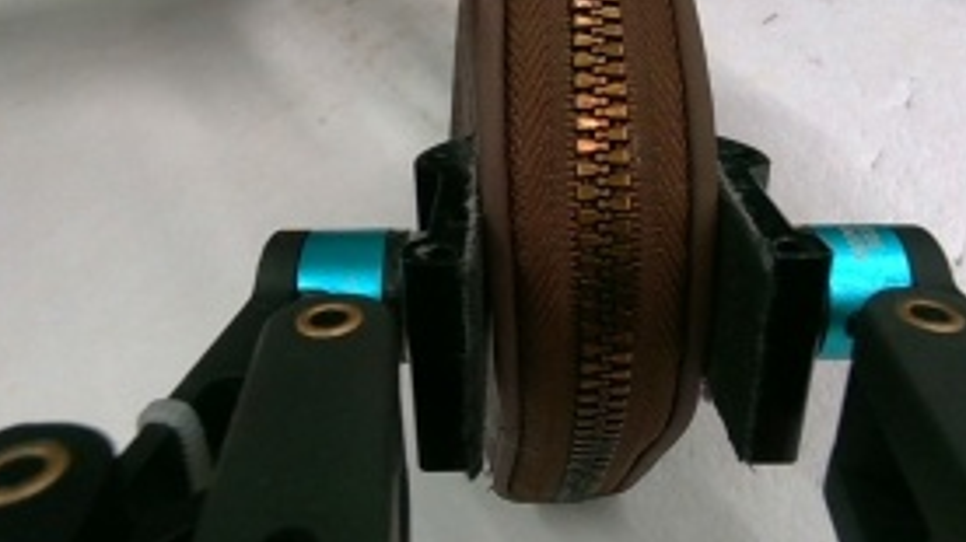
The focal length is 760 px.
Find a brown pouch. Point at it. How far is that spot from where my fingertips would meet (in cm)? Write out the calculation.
Where the fingertips would meet: pixel (584, 285), depth ≈ 11.2 cm
Brown pouch: pixel (582, 85), depth ≈ 8.9 cm
Ahead = object depth - fingertip depth = 8.9 - 11.2 = -2.3 cm
Right of the fingertips ≈ -0.2 cm
Down from the fingertips ≈ -2.5 cm
Distance = sqrt(ahead^2 + right^2 + down^2) = sqrt((-2.3)^2 + (-0.2)^2 + (-2.5)^2) = 3.4 cm
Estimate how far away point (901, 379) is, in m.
0.066
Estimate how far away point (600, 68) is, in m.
0.089
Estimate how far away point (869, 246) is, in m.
0.086
